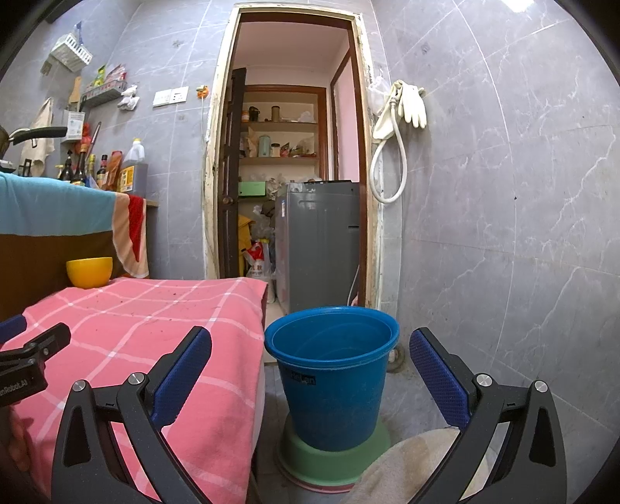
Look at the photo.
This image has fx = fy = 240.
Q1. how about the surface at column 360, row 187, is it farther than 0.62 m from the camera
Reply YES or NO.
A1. YES

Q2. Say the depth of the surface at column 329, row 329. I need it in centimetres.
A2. Around 57.7 cm.

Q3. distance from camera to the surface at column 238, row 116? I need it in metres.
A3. Maybe 1.596 m.

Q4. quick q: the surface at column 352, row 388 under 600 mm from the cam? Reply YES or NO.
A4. YES

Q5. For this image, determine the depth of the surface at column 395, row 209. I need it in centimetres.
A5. It's 100.2 cm away.

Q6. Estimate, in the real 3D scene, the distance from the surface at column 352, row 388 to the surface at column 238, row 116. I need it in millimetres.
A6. Around 1936 mm.

